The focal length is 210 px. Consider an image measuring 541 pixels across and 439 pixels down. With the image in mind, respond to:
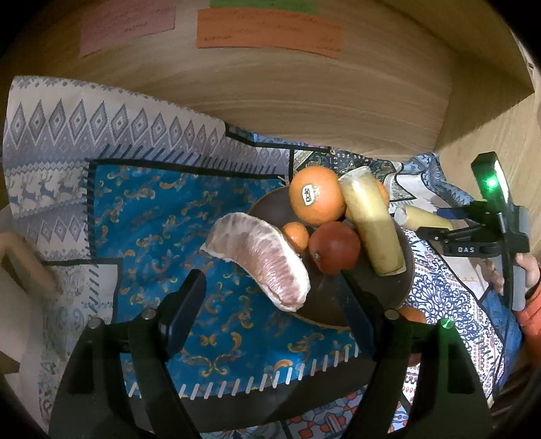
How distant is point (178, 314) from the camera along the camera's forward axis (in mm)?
72

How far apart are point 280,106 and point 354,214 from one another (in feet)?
0.63

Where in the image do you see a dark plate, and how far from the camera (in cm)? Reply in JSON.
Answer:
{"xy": [389, 290], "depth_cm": 17.2}

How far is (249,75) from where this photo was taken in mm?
230

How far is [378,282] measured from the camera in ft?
0.60

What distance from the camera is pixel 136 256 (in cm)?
18.1

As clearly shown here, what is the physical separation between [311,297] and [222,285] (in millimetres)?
81

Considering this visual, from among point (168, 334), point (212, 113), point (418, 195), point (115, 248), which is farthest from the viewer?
point (418, 195)

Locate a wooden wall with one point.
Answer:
[500, 134]

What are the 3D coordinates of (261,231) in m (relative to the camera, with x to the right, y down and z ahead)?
(-0.008, 0.011, 0.169)

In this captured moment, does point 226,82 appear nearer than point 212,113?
Yes

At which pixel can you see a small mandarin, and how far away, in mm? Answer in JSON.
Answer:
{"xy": [296, 236], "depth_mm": 185}

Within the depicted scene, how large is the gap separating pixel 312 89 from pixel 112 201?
0.955 feet

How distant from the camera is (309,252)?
0.19 meters

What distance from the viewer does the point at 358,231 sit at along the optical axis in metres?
0.19

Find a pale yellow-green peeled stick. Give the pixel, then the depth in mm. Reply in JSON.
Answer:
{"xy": [372, 222], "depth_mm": 176}

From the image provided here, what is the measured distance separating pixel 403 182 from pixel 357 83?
0.743ft

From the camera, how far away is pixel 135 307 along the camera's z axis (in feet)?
0.48

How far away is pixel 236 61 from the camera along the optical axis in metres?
0.21

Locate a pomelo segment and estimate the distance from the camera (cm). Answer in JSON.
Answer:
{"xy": [266, 260], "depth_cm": 15.8}

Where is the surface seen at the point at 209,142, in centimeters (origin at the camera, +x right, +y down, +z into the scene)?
(-6.2, -7.6, 19.6)

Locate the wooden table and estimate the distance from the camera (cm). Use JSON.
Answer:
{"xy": [304, 101], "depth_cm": 27.1}
